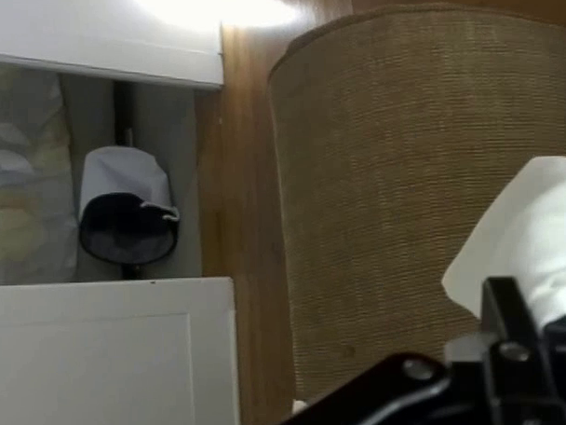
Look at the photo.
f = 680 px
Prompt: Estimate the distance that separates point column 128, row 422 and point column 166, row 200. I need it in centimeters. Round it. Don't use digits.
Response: one hundred fifteen centimetres

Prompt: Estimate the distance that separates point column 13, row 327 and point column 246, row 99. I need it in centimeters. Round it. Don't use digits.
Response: one hundred twelve centimetres

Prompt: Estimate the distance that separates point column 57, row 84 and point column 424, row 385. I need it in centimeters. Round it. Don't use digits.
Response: three hundred sixty-nine centimetres

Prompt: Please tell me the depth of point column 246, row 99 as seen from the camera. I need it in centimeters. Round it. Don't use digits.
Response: two hundred sixty-four centimetres

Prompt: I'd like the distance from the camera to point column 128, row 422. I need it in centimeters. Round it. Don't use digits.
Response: two hundred forty-six centimetres

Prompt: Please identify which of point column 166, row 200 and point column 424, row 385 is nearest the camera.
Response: point column 424, row 385

